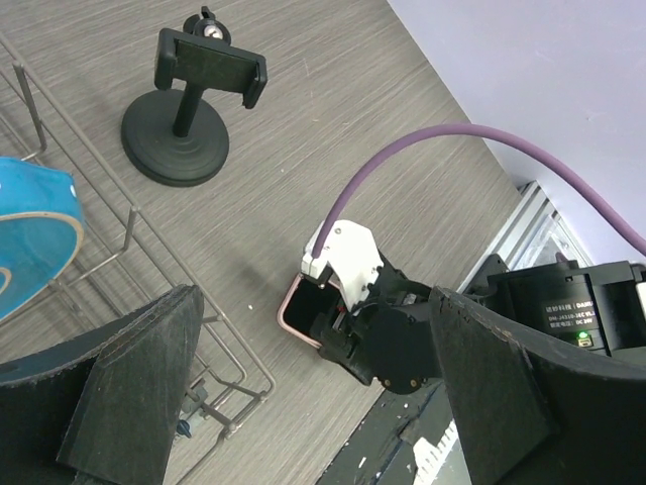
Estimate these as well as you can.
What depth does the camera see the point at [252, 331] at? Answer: around 431 millimetres
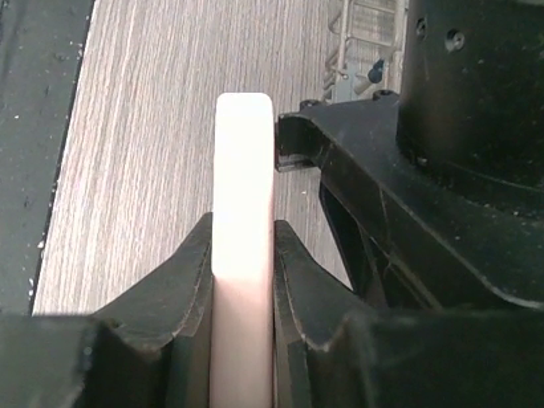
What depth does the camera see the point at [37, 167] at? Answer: around 341 millimetres
